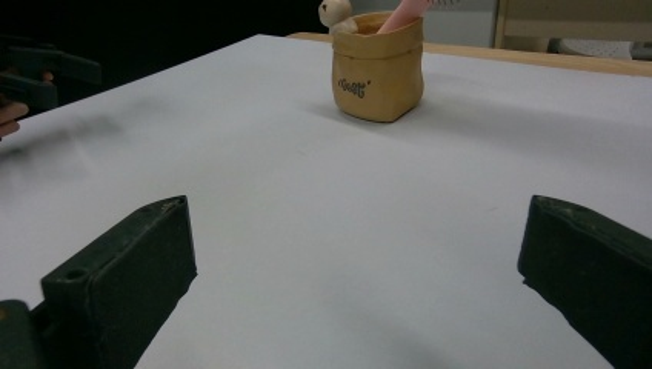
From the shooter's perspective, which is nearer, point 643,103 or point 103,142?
point 643,103

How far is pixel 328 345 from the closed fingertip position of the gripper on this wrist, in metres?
0.071

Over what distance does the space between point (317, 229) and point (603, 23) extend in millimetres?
1414

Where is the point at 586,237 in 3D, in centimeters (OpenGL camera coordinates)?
(5.7, -1.1, -7.2)

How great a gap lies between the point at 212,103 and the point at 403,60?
24.8 centimetres

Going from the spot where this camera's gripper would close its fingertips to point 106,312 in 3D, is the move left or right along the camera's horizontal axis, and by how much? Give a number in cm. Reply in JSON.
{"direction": "left", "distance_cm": 4.8}

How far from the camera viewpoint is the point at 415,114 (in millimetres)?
301

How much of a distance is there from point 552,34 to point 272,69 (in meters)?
1.231

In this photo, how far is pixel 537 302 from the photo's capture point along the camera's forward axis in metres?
0.145

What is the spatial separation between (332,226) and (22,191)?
309mm

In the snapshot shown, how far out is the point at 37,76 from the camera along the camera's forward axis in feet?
1.194

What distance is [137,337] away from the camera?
0.067 metres

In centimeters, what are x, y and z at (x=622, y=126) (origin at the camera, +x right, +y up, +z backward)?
(21.2, 4.2, -23.6)

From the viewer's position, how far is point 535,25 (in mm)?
1230

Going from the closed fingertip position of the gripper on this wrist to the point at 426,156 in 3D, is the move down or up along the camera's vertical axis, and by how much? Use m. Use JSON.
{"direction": "up", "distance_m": 0.030}

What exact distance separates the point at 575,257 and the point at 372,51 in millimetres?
221

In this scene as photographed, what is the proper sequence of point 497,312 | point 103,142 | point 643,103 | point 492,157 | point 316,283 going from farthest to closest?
point 103,142
point 643,103
point 492,157
point 316,283
point 497,312

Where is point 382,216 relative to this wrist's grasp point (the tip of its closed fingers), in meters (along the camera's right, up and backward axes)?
(0.026, -0.011, -0.092)

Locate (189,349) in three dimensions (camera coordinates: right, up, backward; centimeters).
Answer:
(-6.3, -7.7, -15.6)

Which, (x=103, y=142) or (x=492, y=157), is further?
(x=103, y=142)

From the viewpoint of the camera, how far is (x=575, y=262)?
0.075 m

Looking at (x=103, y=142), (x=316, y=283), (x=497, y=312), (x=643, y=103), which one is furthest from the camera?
(x=103, y=142)

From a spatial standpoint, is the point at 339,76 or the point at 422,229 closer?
the point at 422,229

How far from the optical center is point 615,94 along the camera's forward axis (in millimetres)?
273

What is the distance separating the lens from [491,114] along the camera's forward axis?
279 mm

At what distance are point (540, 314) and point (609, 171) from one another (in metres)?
0.121

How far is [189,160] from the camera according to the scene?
1.002 ft
